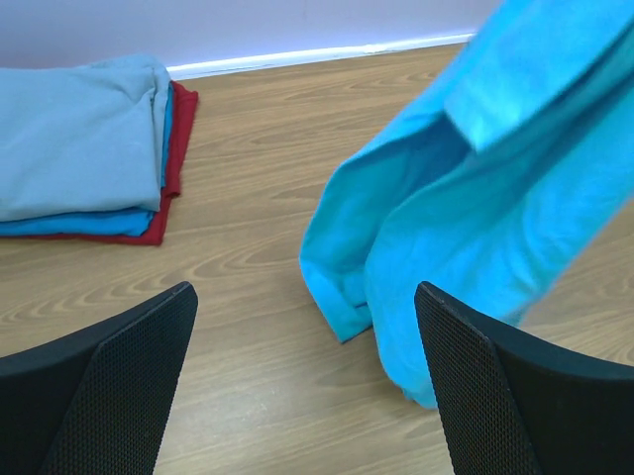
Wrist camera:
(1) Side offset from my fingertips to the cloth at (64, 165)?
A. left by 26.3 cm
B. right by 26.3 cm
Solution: A.
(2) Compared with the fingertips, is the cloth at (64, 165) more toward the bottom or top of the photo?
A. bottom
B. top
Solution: B.
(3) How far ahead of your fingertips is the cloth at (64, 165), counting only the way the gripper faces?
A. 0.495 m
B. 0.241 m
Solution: B.
